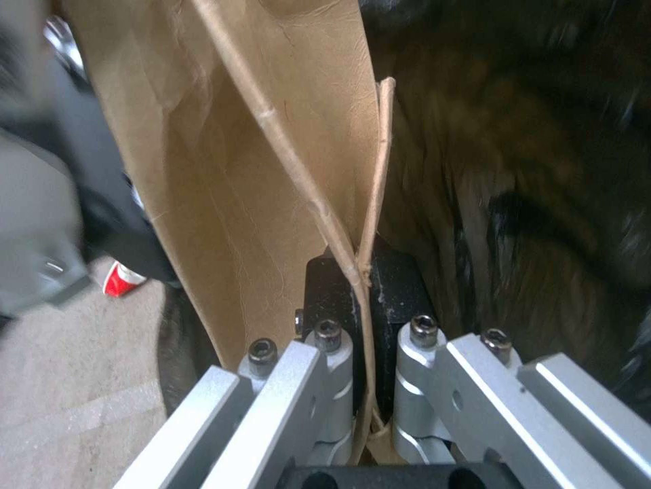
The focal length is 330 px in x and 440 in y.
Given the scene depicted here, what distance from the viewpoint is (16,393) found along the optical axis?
65.2 centimetres

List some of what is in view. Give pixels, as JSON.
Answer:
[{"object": "black liner", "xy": [542, 169]}]
